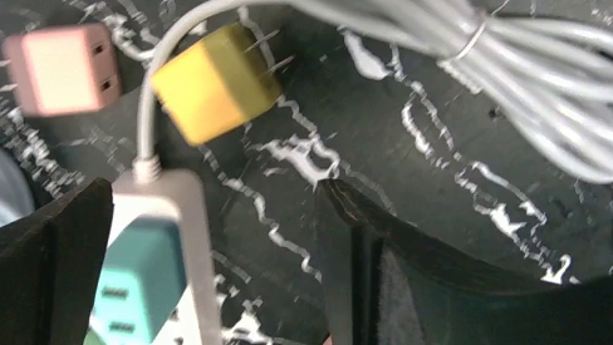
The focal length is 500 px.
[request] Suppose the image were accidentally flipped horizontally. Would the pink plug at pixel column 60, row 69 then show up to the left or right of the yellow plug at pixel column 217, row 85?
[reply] right
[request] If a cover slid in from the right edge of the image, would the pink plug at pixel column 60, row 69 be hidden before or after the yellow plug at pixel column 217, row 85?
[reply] after
